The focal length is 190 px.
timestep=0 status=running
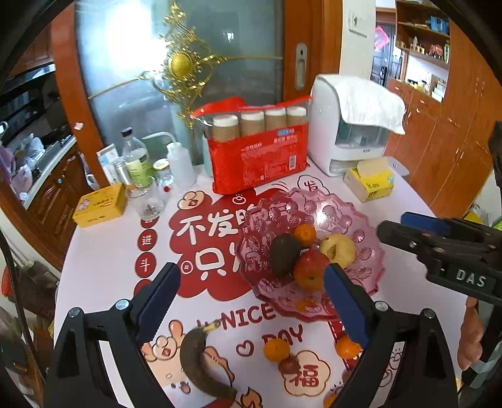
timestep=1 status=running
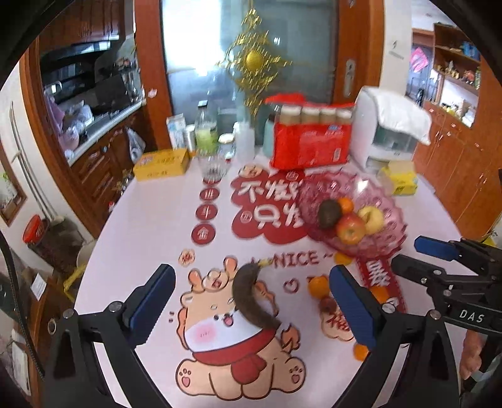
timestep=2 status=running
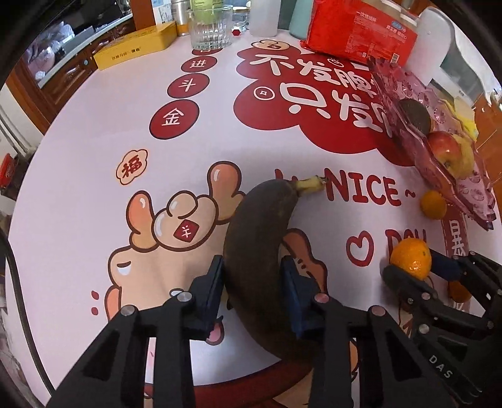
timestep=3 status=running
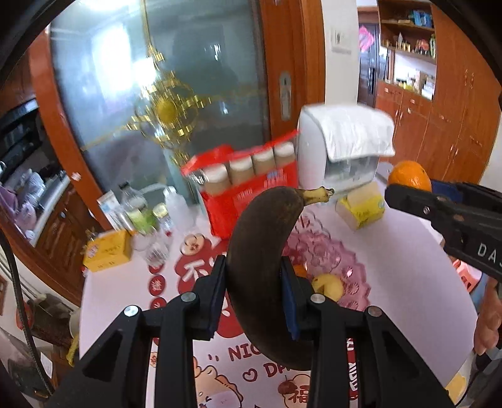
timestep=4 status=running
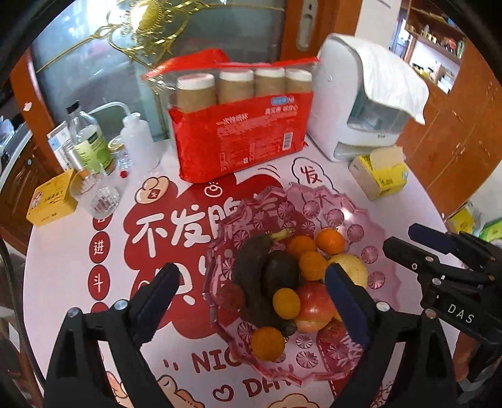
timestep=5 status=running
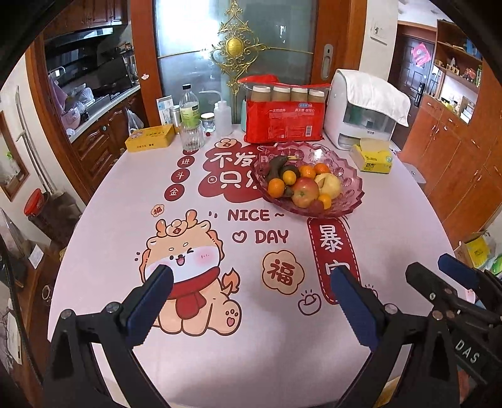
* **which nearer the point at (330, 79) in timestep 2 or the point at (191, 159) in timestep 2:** The point at (191, 159) in timestep 2
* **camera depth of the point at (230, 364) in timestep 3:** 0.295 meters
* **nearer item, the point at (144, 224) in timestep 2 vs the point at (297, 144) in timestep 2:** The point at (144, 224) in timestep 2
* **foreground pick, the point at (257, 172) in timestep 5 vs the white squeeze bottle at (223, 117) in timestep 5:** The point at (257, 172) in timestep 5
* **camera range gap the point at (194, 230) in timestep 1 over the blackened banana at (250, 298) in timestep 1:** 0.130 meters
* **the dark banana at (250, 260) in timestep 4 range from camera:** 0.219 meters
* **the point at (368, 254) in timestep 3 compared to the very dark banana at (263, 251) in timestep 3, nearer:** The very dark banana at (263, 251) in timestep 3
